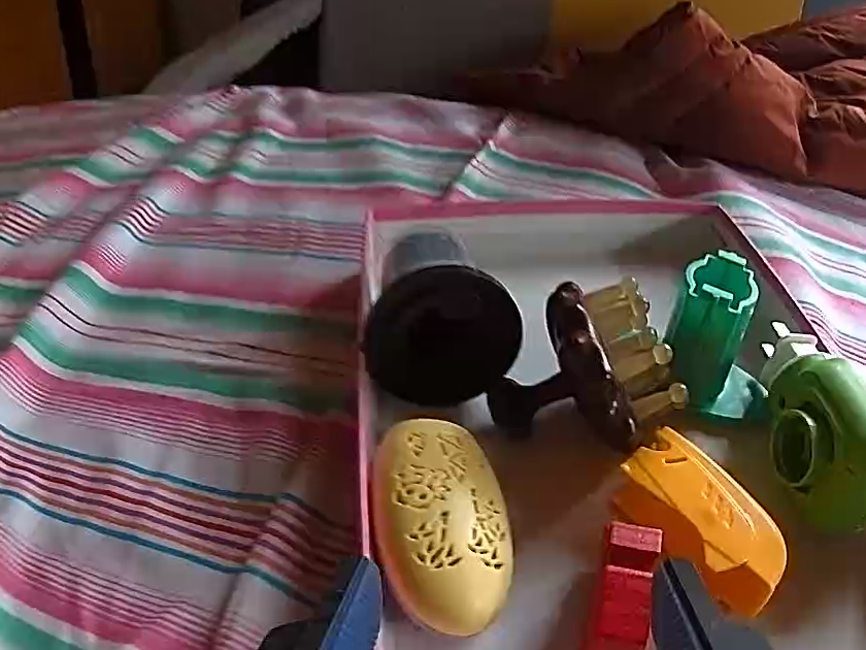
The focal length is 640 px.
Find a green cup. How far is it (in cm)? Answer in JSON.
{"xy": [708, 328], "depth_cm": 22.6}
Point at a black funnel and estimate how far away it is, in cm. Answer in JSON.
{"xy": [440, 328], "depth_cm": 23.0}
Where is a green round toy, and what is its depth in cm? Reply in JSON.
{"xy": [837, 443], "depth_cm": 19.4}
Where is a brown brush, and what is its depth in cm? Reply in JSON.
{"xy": [599, 368], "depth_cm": 20.1}
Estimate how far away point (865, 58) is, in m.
0.53
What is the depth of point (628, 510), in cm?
21.6
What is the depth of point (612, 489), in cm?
22.8
